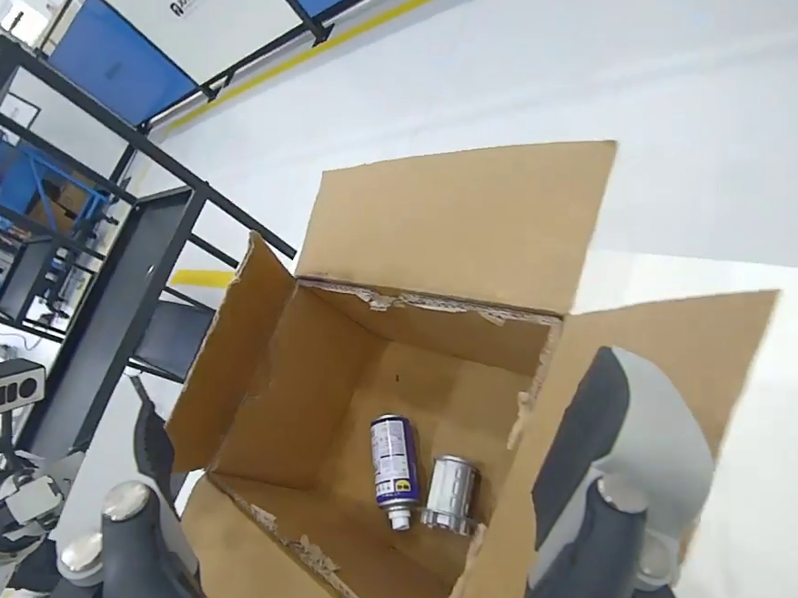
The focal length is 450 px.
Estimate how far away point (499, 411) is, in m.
0.440
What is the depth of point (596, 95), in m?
1.306
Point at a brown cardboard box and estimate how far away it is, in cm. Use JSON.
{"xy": [433, 291], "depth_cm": 35.0}
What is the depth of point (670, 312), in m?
0.214
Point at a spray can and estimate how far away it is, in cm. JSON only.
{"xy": [392, 444], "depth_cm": 46.1}
